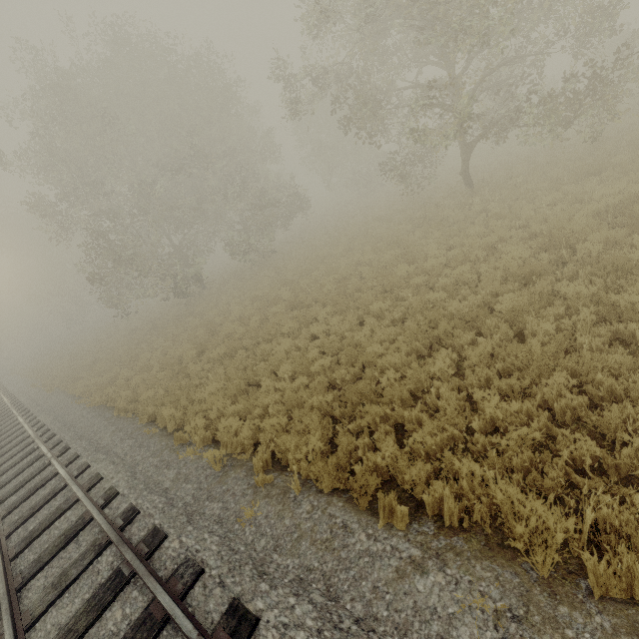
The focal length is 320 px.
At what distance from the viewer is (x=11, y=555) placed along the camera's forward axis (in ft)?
21.4

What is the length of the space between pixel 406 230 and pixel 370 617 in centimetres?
1540

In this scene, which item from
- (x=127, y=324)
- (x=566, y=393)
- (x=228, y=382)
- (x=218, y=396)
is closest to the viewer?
(x=566, y=393)

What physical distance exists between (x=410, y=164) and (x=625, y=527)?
20.4m

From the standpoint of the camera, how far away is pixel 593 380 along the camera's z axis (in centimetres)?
478

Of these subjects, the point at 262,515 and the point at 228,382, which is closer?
the point at 262,515

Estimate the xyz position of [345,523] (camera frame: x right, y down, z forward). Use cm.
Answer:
(35, 273, 427)

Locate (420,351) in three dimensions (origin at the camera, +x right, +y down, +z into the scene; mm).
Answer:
(2359, 755, 7438)

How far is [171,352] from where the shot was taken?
15.1 metres

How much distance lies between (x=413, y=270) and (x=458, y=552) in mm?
8800

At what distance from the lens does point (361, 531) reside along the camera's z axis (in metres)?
4.09

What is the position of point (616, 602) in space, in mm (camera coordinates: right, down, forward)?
(2593, 2471, 2789)

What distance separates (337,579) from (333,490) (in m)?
1.37

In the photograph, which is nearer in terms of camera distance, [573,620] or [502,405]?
[573,620]

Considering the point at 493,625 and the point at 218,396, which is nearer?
the point at 493,625

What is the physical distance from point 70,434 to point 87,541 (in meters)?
6.91

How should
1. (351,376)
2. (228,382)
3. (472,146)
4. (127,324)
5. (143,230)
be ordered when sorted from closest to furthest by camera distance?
1. (351,376)
2. (228,382)
3. (472,146)
4. (143,230)
5. (127,324)

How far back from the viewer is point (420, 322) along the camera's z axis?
791 centimetres

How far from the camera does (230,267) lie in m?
33.8

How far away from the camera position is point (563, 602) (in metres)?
2.84

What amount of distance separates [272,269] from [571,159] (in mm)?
16758

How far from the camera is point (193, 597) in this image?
4.14m

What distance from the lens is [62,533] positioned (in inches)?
253
